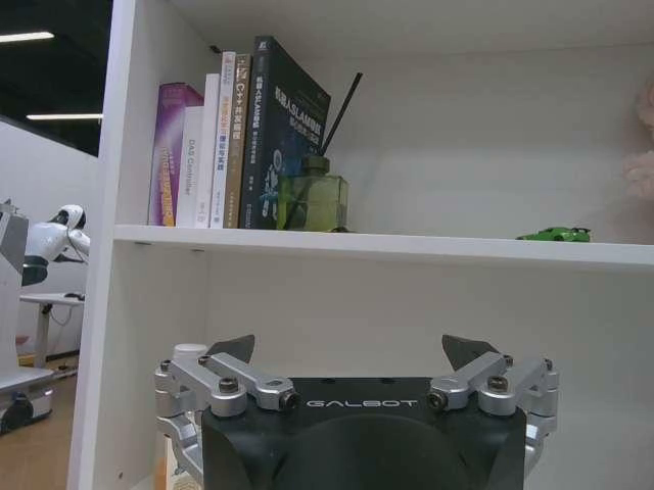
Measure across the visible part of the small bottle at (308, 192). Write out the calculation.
Real span ≈ 9.3 cm
Edge pixels: (279, 191), (347, 195)
Span in pixels = √((347 − 279)² + (195 − 191)²) = 68 px
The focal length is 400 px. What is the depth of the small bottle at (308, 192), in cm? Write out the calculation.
Distance = focal length × real span / span in pixels = 400 × 9.3 / 68 = 54.7 cm
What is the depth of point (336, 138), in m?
0.669
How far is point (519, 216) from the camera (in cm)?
59.8
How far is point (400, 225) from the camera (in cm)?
63.6
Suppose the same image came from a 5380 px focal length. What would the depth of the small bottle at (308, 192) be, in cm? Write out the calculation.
Distance = focal length × real span / span in pixels = 5380 × 9.3 / 68 = 735.8 cm
